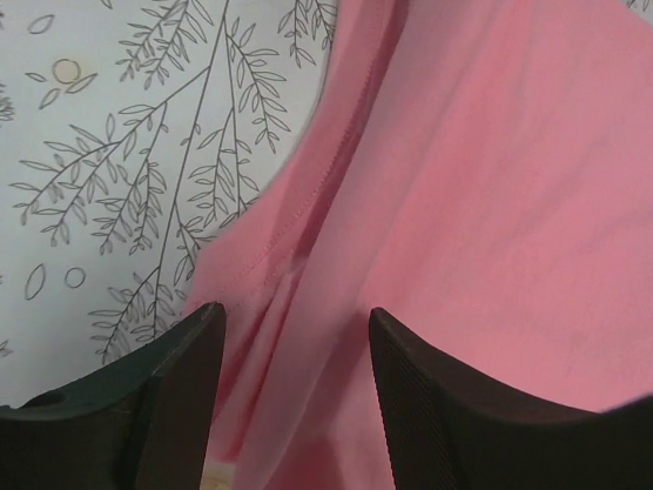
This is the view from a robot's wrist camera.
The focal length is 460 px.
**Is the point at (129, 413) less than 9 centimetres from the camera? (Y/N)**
Y

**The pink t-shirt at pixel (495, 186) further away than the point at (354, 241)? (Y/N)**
Y

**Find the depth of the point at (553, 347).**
approx. 17.3 centimetres

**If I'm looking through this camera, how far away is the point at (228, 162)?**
approx. 15.2 centimetres

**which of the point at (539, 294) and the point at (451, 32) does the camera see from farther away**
the point at (539, 294)

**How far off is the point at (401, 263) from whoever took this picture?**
approx. 15.4 centimetres

